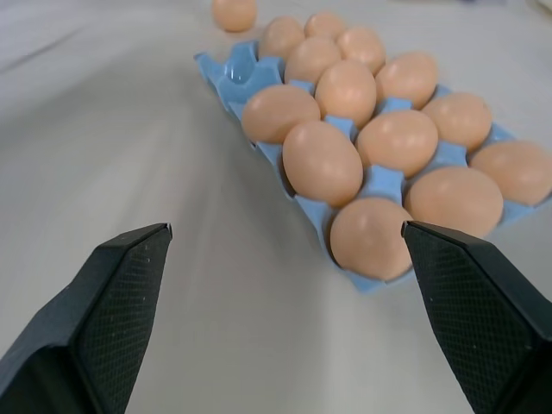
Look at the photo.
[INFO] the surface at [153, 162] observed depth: 21.6 centimeters
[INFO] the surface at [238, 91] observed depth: 23.7 centimeters
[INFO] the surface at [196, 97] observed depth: 25.6 centimeters
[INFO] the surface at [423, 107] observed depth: 21.1 centimeters
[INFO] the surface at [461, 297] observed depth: 7.1 centimeters
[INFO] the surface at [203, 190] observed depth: 20.3 centimeters
